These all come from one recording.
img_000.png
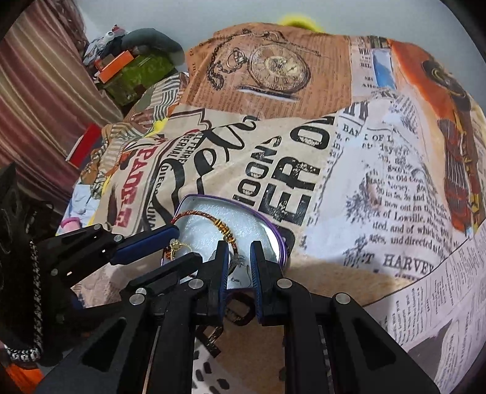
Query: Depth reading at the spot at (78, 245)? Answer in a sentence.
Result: Seen from the camera, the spot at (78, 245) lies at a depth of 10.4 centimetres.
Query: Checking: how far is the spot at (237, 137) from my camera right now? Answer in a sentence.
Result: The camera is separated from the spot at (237, 137) by 25.3 centimetres.
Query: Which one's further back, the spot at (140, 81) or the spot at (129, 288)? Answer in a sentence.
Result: Measured from the camera, the farther of the spot at (140, 81) and the spot at (129, 288) is the spot at (140, 81).
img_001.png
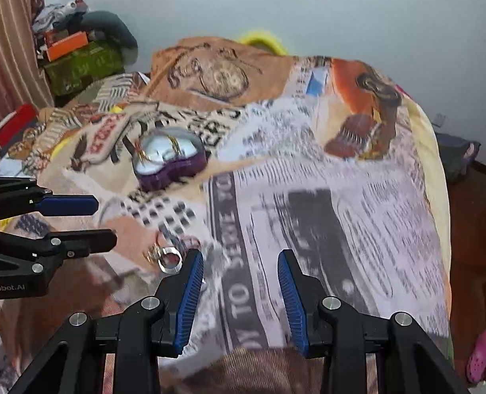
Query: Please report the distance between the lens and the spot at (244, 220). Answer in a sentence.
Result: From the viewpoint of this photo, the spot at (244, 220) is 24.0 centimetres away.
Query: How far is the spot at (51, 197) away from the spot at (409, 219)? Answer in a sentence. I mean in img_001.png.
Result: Going straight from the spot at (51, 197) to the spot at (409, 219) covers 38.5 centimetres.
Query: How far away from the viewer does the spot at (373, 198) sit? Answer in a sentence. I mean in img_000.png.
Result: Seen from the camera, the spot at (373, 198) lies at a depth of 13.7 centimetres.
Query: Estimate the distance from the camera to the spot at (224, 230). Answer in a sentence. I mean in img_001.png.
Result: The spot at (224, 230) appears at a camera distance of 23.1 centimetres.
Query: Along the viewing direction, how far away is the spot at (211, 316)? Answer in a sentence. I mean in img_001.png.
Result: The camera is separated from the spot at (211, 316) by 16.3 centimetres.
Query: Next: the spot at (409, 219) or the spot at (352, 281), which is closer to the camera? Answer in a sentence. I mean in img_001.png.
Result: Depth-wise, of the spot at (409, 219) and the spot at (352, 281), the nearer is the spot at (352, 281).
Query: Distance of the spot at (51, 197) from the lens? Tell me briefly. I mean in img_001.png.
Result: The spot at (51, 197) is at a depth of 15.5 centimetres.
